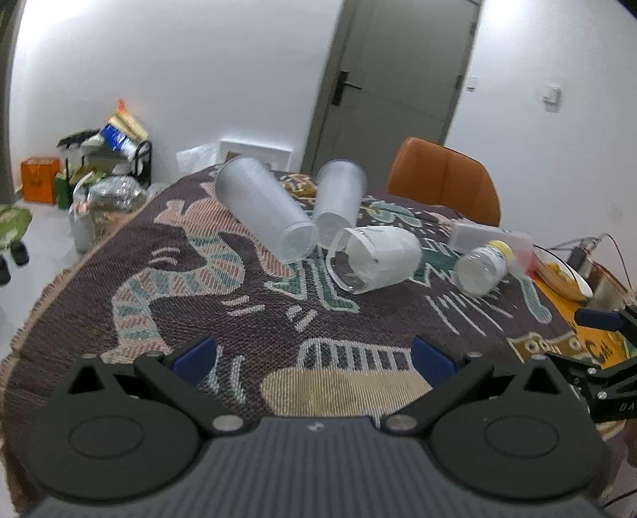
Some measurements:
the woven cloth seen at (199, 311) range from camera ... 242 millimetres
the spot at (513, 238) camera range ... 428 millimetres
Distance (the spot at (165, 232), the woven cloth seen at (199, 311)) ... 143 millimetres
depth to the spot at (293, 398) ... 194 millimetres
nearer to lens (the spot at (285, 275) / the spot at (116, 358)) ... The spot at (116, 358)
